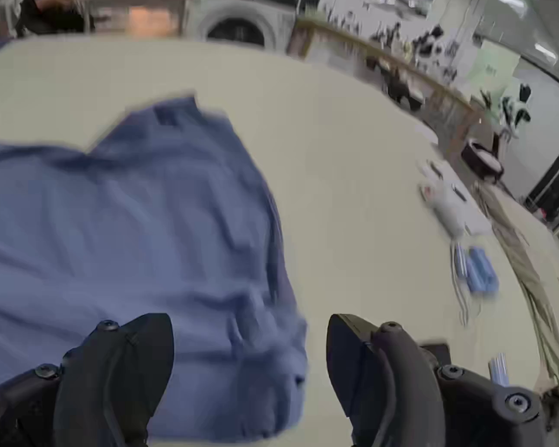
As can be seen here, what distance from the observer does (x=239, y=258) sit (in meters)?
0.21

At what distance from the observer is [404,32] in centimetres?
449.4

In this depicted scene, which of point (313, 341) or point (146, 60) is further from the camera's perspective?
point (146, 60)

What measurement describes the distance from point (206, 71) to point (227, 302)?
541mm

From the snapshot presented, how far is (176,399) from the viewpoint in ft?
0.43

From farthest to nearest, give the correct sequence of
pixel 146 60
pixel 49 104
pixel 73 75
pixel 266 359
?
1. pixel 146 60
2. pixel 73 75
3. pixel 49 104
4. pixel 266 359

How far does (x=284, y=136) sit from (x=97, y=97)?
344mm

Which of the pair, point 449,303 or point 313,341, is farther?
point 449,303

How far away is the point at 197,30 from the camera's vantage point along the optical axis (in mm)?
1050

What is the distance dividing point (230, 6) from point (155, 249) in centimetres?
143.0

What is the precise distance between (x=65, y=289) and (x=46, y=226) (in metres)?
0.07

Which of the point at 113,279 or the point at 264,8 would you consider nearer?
the point at 113,279

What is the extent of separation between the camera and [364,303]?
240mm

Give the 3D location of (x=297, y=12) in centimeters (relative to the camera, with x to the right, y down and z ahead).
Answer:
(14.3, -116.4, 103.0)

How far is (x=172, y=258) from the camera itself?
0.18 metres

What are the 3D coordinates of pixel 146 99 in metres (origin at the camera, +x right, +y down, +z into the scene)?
(-0.227, -0.216, 0.346)

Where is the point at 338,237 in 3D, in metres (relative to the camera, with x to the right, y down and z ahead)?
(0.070, 0.017, 0.286)

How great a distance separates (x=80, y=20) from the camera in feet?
3.14

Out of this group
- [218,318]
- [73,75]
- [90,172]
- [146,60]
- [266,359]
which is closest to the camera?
[266,359]

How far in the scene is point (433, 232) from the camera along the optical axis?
360 millimetres

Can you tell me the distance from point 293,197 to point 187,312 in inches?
7.55

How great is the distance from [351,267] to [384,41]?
24.023 ft

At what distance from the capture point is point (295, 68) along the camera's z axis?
0.72m
